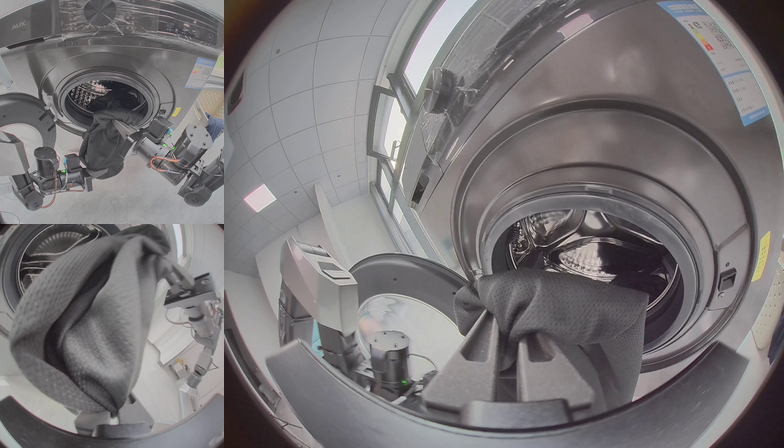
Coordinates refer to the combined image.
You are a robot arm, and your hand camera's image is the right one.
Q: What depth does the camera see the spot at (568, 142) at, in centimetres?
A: It's 11.1 centimetres away.
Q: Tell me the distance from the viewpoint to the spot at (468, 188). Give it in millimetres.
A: It's about 210 millimetres away.
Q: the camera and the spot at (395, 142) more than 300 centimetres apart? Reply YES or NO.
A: NO
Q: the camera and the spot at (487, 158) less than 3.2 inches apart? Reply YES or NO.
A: NO
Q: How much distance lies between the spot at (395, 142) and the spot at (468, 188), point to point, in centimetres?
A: Roughly 235.0 centimetres in a straight line.
